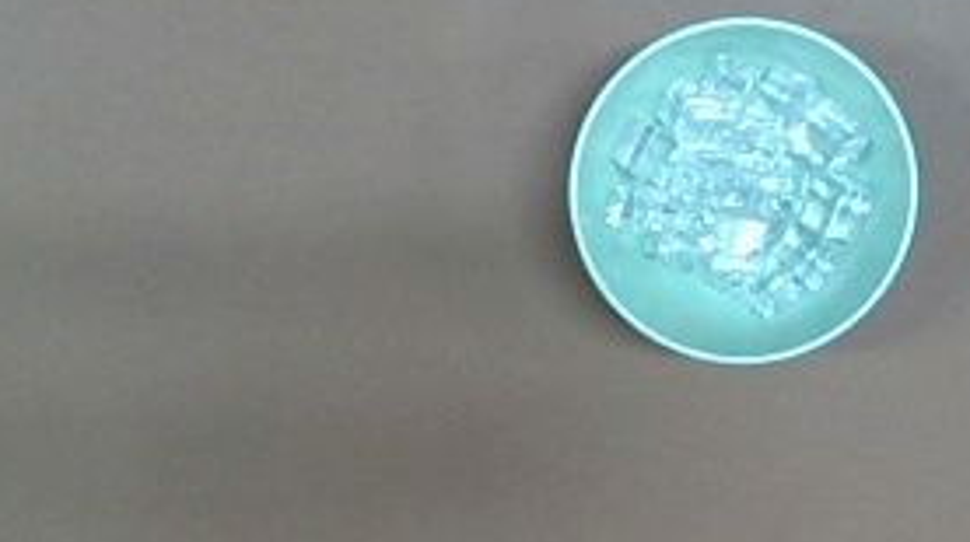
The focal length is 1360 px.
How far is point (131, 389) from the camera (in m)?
0.596
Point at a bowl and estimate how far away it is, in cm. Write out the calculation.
Location: (677, 305)
Edges: (569, 190), (915, 190)
Apparent size = 915 − 569 = 346 px
True size ≈ 13.8 cm
Depth = focal length × true size / apparent size = 1360 × 13.8 / 346 = 54.2 cm
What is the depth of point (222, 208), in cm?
58.3
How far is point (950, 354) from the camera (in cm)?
58.6
